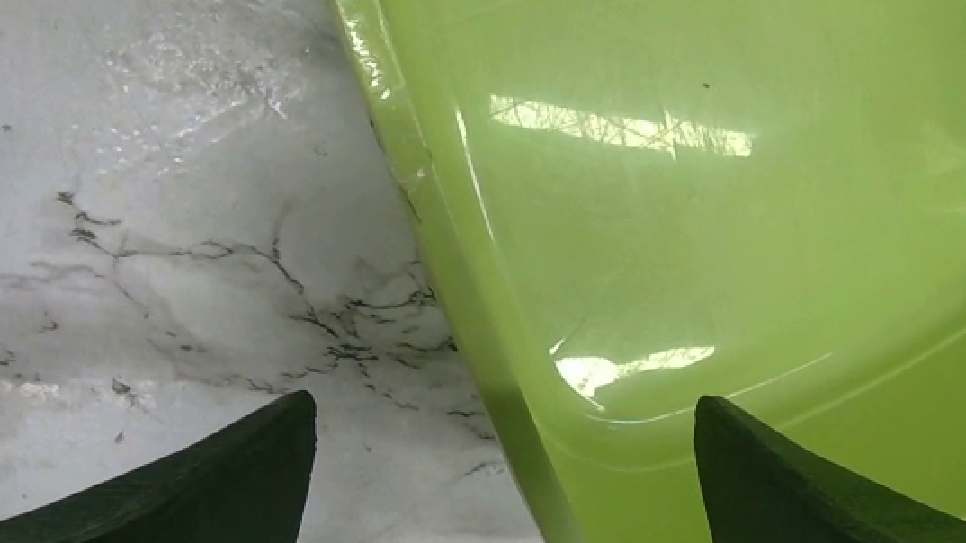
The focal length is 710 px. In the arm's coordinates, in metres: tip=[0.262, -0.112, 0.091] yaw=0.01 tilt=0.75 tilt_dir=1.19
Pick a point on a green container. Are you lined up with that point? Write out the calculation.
Green container: pixel (751, 142)
Where the gripper would land, going straight down: (502, 410)
Offset right in the picture: about 0.113 m
Offset up in the picture: about 0.061 m
Picture right, in the arm's axes = (cos(yaw), sin(yaw)) = (cos(0.01), sin(0.01)) = (1.000, 0.010)
Picture up, in the arm's axes = (-sin(yaw), cos(yaw)) = (-0.010, 1.000)
Move = offset right * picture right + offset up * picture up = 0.113 * (1.000, 0.010) + 0.061 * (-0.010, 1.000) = (0.112, 0.062) m
Target = tip + move = (0.262, -0.112) + (0.112, 0.062) = (0.374, -0.050) m
Length of the move = sqrt(0.112^2 + 0.062^2) = 0.128 m
Lined up (within 0.02 m)? 0.128 >= 0.02, so no
